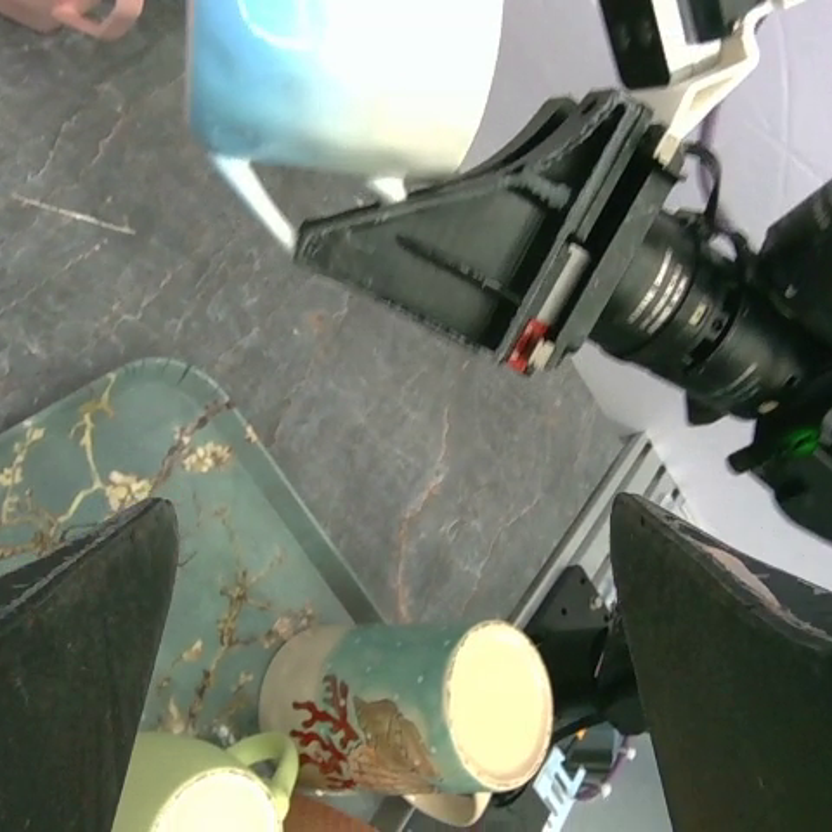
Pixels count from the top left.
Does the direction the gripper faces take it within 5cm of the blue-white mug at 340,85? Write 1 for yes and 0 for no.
1
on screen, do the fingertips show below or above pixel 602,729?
Above.
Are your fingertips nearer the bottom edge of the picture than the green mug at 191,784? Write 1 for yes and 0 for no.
0.
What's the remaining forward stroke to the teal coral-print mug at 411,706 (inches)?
Roughly 1.3in.
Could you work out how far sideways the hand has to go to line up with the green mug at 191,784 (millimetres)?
76mm left.
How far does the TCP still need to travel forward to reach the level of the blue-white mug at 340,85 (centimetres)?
Roughly 13.4cm.
